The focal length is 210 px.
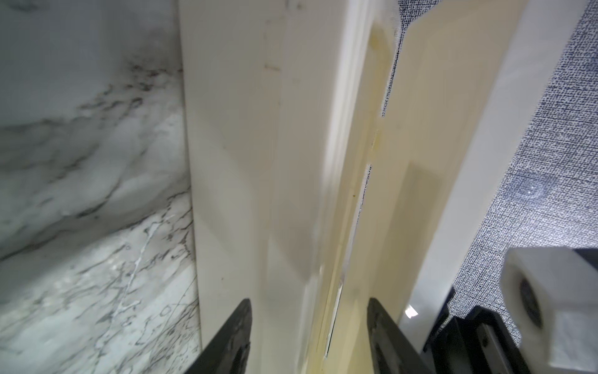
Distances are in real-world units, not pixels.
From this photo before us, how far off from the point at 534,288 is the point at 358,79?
0.097 m

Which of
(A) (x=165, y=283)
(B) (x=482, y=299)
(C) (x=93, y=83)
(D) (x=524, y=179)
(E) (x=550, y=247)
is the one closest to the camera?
(C) (x=93, y=83)

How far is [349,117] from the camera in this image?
0.222 feet

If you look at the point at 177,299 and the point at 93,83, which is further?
the point at 177,299

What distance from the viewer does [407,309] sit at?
9.6cm

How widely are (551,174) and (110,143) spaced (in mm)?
630

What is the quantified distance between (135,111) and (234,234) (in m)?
0.060

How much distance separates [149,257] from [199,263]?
2.9cm

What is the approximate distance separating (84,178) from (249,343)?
3.28 inches

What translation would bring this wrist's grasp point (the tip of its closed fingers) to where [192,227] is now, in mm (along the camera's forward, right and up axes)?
(19, -62, 32)

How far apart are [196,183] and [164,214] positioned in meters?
0.020

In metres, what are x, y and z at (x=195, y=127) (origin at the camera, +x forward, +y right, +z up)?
(0.091, -0.049, 0.026)

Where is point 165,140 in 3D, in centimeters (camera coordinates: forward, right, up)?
(9.0, -6.0, 2.0)

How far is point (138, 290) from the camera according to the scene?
0.317 feet

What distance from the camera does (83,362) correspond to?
0.084 m

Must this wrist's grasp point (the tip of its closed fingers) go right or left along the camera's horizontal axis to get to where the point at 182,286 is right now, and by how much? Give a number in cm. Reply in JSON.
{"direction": "left", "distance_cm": 7.1}

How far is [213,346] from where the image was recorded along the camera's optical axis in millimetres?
68

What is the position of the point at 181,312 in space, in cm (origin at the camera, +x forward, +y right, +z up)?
(12.4, -7.4, -6.8)

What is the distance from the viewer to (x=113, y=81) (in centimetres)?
6.9

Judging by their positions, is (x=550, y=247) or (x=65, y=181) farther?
(x=550, y=247)

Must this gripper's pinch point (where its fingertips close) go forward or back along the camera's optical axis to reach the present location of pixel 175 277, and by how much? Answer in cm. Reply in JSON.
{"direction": "forward", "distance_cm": 1.8}

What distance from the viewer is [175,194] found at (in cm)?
10.0

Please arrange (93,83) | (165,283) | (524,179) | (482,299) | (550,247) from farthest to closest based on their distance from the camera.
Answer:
(482,299) → (524,179) → (165,283) → (550,247) → (93,83)

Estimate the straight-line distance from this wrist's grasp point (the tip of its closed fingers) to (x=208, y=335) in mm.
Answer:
90

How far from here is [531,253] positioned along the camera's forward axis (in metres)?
0.085

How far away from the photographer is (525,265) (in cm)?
8.2
